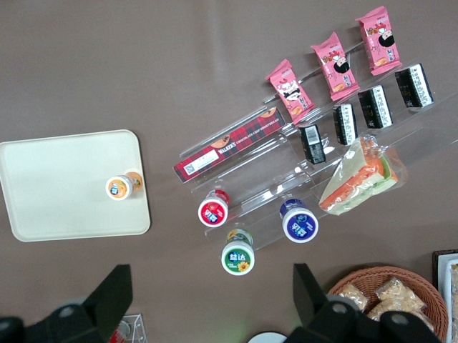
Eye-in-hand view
<question>Compute the lateral displacement of the sandwich located at (x=361, y=179) from the center of the fingertips. Roughly is fine. Use a full sentence.</question>
<answer>In the left-right direction, the sandwich located at (x=361, y=179) is displaced from the claw by 203 millimeters to the right.</answer>
<question>Along the tool's pointing axis, how far past the tip is the sandwich located at (x=361, y=179)? Roughly is fine. Use a full sentence.</question>
<answer>In the pointing direction, the distance still to close between the jaws and the sandwich located at (x=361, y=179) is 264 millimeters.</answer>
